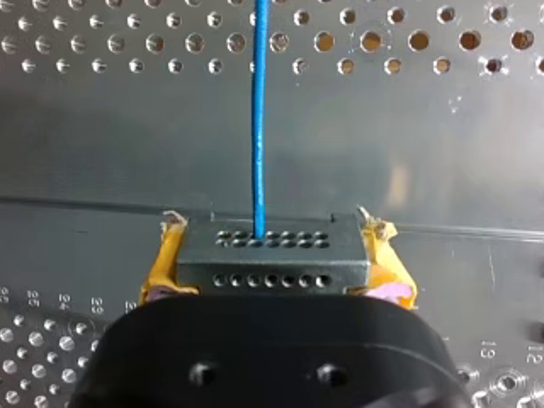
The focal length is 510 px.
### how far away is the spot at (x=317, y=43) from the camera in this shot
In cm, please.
22.9 cm or so.

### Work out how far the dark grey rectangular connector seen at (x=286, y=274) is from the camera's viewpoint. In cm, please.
Roughly 11.2 cm.

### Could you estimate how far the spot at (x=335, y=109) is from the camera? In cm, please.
Around 23.1 cm.

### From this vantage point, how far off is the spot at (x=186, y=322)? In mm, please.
Maybe 81 mm.

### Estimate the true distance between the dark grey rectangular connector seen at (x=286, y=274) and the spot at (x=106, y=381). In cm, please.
Roughly 4.9 cm.

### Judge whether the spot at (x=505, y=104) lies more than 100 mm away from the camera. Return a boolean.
true

